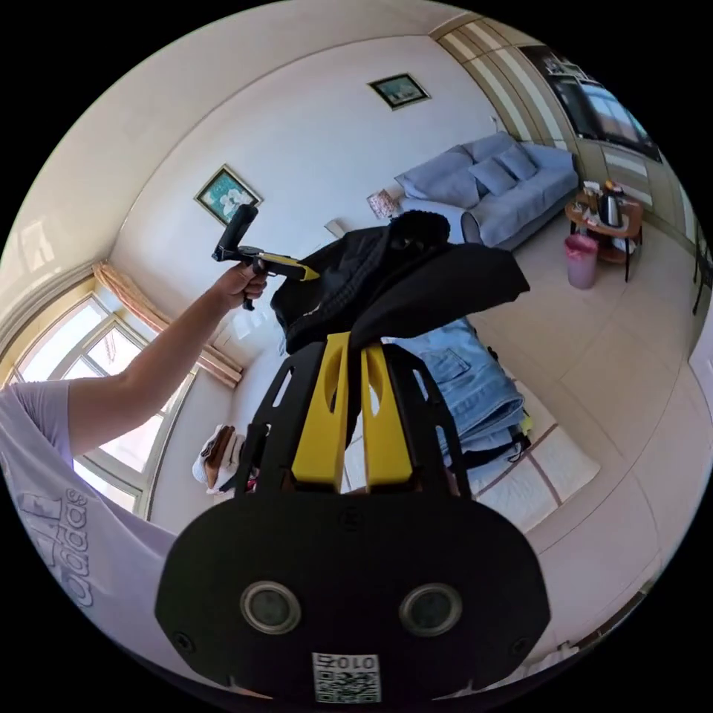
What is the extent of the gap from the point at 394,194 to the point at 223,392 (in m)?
2.93

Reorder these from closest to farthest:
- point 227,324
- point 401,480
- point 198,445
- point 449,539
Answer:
point 449,539 → point 401,480 → point 198,445 → point 227,324

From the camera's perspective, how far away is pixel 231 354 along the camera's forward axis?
2.43 meters

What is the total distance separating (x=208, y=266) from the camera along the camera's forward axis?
5.745 feet

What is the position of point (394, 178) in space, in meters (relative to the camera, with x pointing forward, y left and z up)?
(1.652, -0.389, 1.933)

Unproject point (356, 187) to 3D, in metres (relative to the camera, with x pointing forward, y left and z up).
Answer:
(1.677, 0.010, 1.788)

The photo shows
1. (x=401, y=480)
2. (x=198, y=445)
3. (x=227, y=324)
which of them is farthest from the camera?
(x=227, y=324)

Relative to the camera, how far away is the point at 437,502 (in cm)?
4.7

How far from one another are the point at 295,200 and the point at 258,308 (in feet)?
4.15

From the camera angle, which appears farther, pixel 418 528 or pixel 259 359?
pixel 259 359

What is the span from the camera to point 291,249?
6.317ft

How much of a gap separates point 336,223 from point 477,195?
4.966 feet

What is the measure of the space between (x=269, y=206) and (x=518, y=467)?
2.53 meters

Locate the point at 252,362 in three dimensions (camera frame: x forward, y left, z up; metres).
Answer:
(2.433, 1.341, -0.003)

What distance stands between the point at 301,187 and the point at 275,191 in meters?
0.27

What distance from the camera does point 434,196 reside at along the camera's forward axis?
154.3 cm

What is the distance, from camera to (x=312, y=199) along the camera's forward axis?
1.68m

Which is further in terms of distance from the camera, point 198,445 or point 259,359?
point 259,359

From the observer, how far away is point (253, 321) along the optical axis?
2.28 meters

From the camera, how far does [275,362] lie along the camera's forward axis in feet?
6.40

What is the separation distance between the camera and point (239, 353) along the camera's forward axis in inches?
96.20

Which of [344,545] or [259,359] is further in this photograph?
[259,359]

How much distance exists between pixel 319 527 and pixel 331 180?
8.027ft
